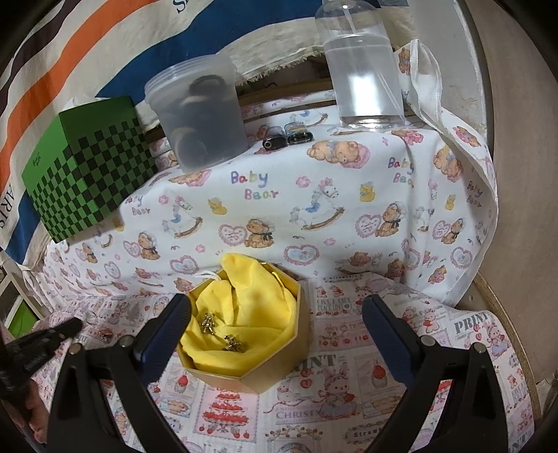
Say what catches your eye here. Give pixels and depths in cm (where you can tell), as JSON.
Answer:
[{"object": "clear bottle", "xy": [366, 70]}, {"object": "tan hexagonal box", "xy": [279, 369], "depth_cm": 13.7}, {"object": "green checkered box", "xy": [87, 174]}]

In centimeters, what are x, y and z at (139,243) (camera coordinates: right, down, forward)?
(-15.9, 0.9, 21.0)

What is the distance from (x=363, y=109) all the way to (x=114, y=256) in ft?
1.145

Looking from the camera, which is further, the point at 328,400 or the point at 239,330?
the point at 239,330

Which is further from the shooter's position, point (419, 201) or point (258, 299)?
point (258, 299)

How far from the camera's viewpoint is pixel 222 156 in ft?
0.605

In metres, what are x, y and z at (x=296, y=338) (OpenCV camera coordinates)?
(0.013, 0.072, 0.136)

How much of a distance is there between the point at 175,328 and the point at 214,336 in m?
0.111

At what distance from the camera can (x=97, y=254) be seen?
0.737 ft

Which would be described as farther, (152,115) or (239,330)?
(152,115)

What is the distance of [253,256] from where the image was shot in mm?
218

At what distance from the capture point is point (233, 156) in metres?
0.190

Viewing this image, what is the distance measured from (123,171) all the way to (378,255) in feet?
1.012

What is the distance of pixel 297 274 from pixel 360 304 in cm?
7.6

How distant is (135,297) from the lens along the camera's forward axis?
27.2cm

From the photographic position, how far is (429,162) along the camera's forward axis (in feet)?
0.459

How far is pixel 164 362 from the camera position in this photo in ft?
0.228

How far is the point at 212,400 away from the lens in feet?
0.446
